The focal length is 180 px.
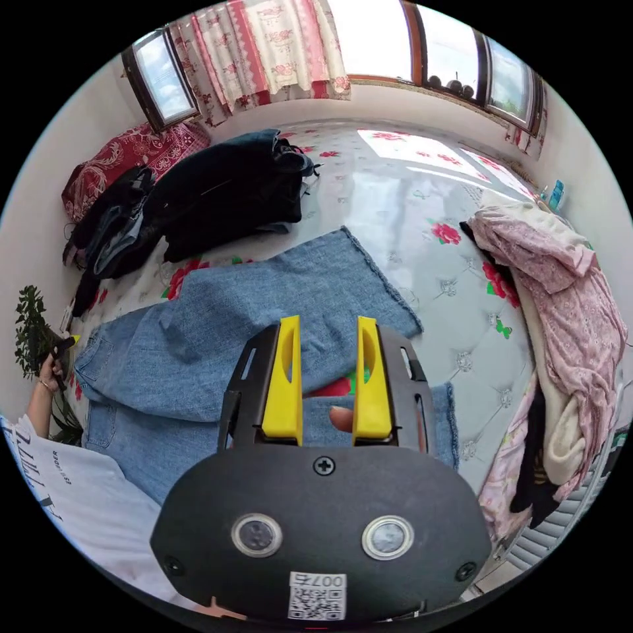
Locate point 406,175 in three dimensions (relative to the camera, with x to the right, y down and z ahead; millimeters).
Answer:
(343, -562, 523)

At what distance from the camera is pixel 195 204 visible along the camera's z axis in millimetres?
347

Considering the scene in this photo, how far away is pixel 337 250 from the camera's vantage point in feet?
1.27

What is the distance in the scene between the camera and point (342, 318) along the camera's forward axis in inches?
12.62

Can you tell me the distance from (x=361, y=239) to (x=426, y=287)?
18.3cm

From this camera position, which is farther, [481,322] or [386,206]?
[386,206]

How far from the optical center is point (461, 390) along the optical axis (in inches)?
9.69

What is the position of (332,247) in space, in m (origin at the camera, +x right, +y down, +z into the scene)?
(0.035, -0.166, 0.392)

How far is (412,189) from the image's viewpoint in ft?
1.56

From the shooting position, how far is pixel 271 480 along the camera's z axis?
0.04 m

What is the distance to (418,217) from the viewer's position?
0.42m

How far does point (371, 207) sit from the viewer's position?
44.7 centimetres

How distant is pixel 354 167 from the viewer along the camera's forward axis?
567 mm

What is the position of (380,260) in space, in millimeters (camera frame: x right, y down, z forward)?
(135, -132, 369)

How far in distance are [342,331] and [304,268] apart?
0.16m

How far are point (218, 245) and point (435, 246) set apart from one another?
57.6 cm

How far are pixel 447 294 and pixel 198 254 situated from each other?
65.0 cm

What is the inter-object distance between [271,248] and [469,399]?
0.52m

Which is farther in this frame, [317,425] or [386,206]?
[386,206]

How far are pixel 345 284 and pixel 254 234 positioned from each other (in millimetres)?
295

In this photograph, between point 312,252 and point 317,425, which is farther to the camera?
point 312,252
